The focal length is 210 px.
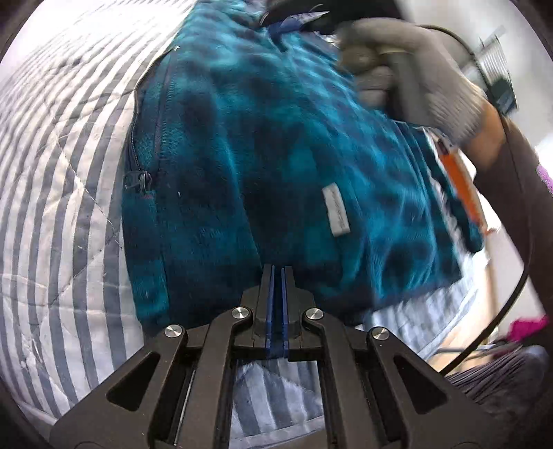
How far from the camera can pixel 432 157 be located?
314 mm

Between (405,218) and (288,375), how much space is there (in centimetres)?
18.0

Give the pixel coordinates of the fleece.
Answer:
(263,166)

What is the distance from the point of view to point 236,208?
0.114 m

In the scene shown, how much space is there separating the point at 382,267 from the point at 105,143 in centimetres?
22.6

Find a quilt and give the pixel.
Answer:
(62, 207)

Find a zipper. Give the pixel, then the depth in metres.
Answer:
(138,180), 0.091 metres

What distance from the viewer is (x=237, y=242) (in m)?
0.111

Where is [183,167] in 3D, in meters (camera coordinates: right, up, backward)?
(-0.048, 0.028, -0.102)

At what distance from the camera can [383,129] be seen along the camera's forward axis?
261 millimetres

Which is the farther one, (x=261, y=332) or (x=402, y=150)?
(x=402, y=150)

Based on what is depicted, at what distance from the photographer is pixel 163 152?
3.84 inches

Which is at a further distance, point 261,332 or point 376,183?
point 376,183

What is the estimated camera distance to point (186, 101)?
0.110m

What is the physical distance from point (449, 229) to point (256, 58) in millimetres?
348

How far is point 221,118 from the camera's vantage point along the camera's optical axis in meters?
0.124

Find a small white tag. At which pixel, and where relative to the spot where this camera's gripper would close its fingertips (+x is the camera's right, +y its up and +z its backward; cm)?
[336,211], offset (3.9, 4.1, -0.4)

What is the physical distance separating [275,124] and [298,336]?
13.4 cm

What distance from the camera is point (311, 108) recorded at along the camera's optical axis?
0.157 metres

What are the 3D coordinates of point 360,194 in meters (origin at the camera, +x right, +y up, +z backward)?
(0.071, 0.022, -0.170)

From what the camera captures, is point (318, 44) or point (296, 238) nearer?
point (296, 238)
